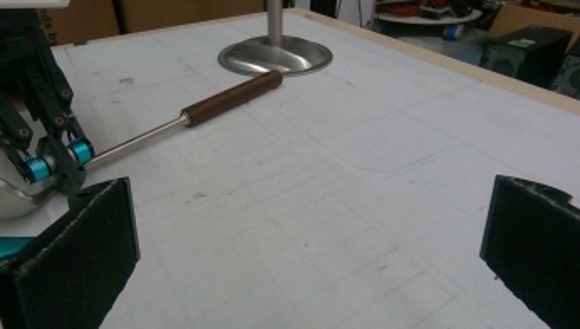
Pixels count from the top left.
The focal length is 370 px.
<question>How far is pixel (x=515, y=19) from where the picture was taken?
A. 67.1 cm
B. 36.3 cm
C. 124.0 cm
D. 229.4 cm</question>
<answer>D</answer>
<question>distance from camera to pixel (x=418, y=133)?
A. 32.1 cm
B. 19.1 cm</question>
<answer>A</answer>
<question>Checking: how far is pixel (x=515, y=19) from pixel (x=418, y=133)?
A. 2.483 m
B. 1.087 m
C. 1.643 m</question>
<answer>A</answer>
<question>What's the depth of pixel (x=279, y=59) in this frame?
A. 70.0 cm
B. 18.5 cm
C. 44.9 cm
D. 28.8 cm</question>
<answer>C</answer>
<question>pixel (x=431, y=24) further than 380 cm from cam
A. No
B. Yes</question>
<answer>A</answer>
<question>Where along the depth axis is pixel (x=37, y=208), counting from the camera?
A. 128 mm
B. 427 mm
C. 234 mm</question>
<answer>C</answer>
